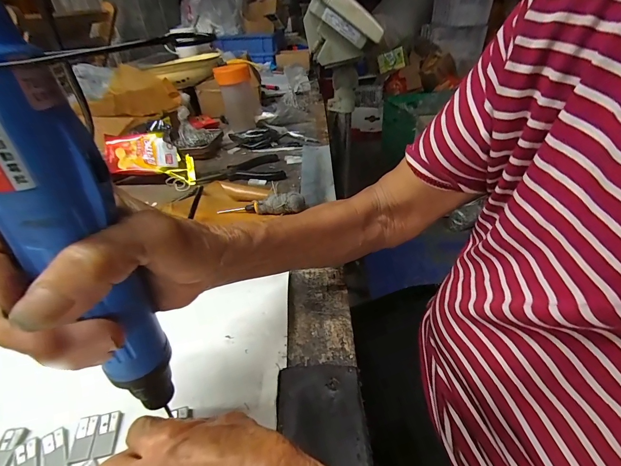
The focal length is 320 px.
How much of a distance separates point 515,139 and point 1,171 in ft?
0.863

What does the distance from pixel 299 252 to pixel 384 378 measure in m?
0.390

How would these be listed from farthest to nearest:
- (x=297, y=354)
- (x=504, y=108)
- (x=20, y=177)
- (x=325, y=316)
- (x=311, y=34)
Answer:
(x=311, y=34) → (x=325, y=316) → (x=297, y=354) → (x=504, y=108) → (x=20, y=177)

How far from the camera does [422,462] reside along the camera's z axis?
18.56 inches

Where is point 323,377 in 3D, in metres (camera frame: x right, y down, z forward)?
(0.010, 0.108, 0.239)

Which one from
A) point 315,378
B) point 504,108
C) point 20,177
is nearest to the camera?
point 20,177

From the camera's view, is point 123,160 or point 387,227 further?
point 123,160

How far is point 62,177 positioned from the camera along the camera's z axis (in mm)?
111

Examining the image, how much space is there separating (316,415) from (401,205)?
0.608 ft

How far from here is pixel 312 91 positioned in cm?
104.8

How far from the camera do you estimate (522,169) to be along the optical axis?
212mm

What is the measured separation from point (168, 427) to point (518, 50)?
0.283 m

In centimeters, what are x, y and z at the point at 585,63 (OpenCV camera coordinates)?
(14.2, -8.8, 16.6)

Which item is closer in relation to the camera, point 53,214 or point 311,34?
point 53,214

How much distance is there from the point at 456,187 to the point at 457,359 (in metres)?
0.138

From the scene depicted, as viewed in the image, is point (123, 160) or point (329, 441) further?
point (123, 160)

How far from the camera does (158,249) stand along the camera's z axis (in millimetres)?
136

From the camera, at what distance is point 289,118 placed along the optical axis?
77.8 cm

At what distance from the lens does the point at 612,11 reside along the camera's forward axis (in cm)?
15.5

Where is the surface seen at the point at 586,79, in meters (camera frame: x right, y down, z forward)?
(0.142, -0.079, 0.165)

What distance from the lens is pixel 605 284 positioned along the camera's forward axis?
0.162m

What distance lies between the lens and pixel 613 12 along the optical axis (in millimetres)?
154

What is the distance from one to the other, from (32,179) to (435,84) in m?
2.823
